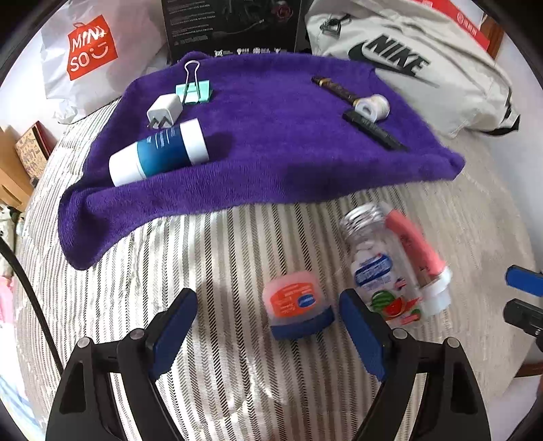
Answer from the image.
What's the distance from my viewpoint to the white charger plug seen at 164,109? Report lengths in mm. 154 millimetres.
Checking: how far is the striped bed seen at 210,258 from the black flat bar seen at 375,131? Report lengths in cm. 19.2 centimetres.
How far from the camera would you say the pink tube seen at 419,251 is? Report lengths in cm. 12.7 centimetres.
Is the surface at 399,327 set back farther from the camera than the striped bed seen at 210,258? No.
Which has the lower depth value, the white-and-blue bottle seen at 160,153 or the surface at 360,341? The surface at 360,341.
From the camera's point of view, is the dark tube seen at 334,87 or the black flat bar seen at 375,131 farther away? The dark tube.
